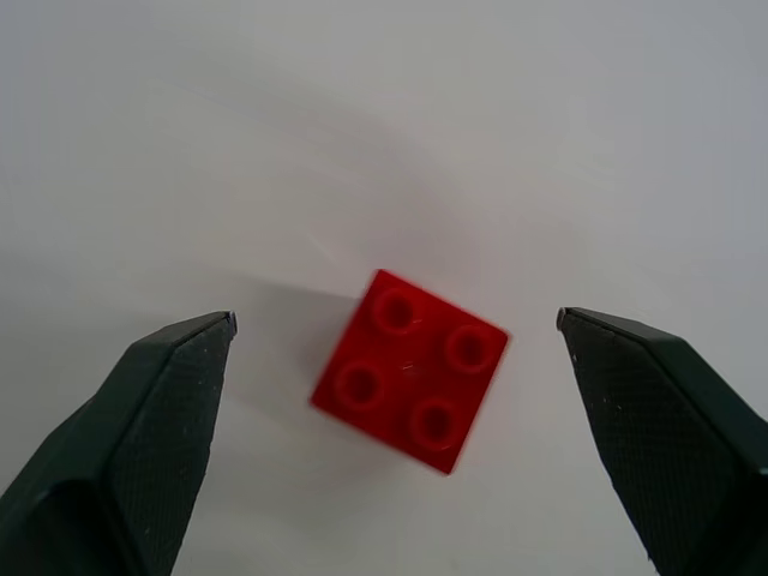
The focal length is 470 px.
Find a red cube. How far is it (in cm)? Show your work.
Pixel: (411, 369)
Opposite edges: (342, 335), (480, 405)
Size in pixels = sqrt((480 - 342)^2 + (405 - 335)^2) = 155 px
Real size: about 3.3 cm
Distance from the camera = focal length * real size / size in pixels = 470 * 3.3 / 155 = 10.0 cm
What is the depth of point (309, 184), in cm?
13.7
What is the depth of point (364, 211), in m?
0.136
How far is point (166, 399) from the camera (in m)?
0.069
